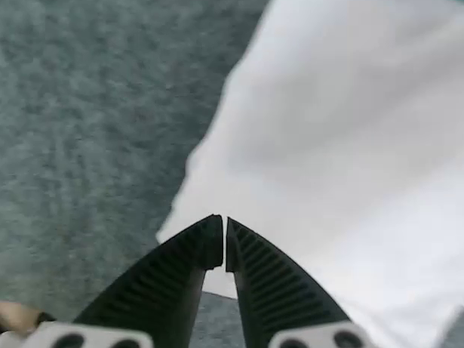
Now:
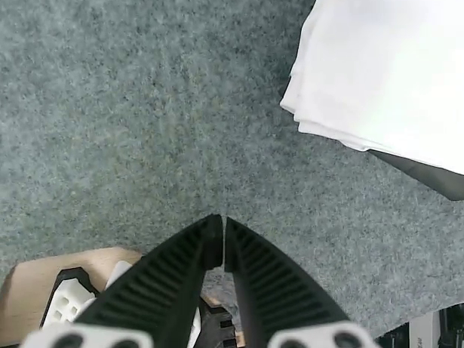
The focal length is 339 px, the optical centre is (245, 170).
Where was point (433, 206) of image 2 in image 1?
hidden
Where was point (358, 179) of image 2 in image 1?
hidden
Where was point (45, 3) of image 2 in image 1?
out of view
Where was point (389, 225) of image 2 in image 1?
hidden
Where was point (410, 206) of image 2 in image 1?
hidden
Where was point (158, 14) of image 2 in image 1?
[50, 97]
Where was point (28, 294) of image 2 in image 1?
out of view
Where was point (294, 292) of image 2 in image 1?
on the gripper
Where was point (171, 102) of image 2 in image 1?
[64, 186]
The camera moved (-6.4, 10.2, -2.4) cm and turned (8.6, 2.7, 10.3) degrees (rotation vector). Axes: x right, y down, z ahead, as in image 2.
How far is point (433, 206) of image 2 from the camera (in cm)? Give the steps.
Match in image 1: hidden, so can't triangulate
Depth by eye ≈ 25.9 cm
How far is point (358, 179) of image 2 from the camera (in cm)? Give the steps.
Match in image 1: hidden, so can't triangulate
Depth by eye ≈ 24.5 cm
